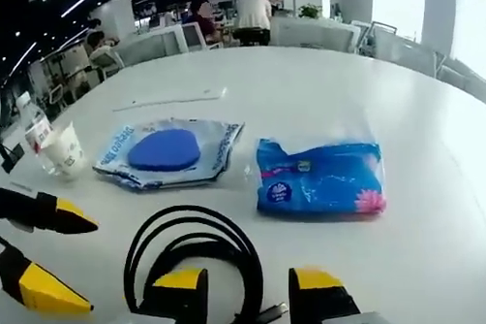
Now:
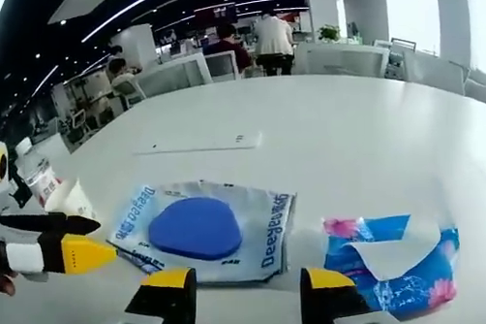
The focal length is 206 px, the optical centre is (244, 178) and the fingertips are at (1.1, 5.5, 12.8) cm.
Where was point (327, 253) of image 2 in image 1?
[258, 153]
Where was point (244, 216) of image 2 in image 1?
[203, 140]
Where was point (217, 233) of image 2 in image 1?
[181, 151]
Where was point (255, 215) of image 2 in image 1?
[212, 139]
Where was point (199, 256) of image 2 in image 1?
[167, 168]
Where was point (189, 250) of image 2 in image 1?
[158, 165]
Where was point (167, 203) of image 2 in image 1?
[143, 136]
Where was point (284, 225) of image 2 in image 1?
[231, 140]
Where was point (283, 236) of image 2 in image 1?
[229, 146]
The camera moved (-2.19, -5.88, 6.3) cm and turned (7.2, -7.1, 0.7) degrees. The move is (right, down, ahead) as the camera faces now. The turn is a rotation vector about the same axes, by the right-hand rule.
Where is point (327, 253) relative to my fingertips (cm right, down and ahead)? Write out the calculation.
Match in image 1: (258, 153)
Lens distortion: too large to triangulate
Estimated depth ≈ 13.4 cm
Right of the camera ≈ 6.1 cm
Down from the camera ≈ 5.5 cm
Offset = (right, down, depth) - fingertips = (6.1, 5.5, 13.4) - (1.1, 5.5, 12.8) = (5.0, 0.0, 0.6) cm
Would closing now pinch that exact spot? maybe
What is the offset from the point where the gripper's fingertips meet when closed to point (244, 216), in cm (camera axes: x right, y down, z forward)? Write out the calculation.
Match in image 1: (203, 140)
Lens distortion: small
With the camera's turn undone = (203, 140) rotated by (-7.2, 7.1, -0.7) degrees = (229, 167)
Disparity in y = 167 - 216 = -49 px
Pixels from centre = 167 - 178 = -11 px
Depth = (focal length · move down - pixels from centre · move ahead) / disparity = (206 · (-5.88) - (-11) · 6.3) / (-49) = (-1211.28 - (-69.3)) / (-49) = -1141.98 / (-49) = 23.3 cm
Right of the camera = (x - centre x) · depth / focal length = (244 - 244) · 23.3 / 206 = 0.0 cm
Down from the camera = (y - centre y) · depth / focal length = (216 - 178) · 23.3 / 206 = 4.3 cm
Offset = (right, down, depth) - fingertips = (0.0, 4.3, 23.3) - (1.1, 5.5, 12.8) = (-1.1, -1.2, 10.5) cm
Would closing now pinch that exact spot? no
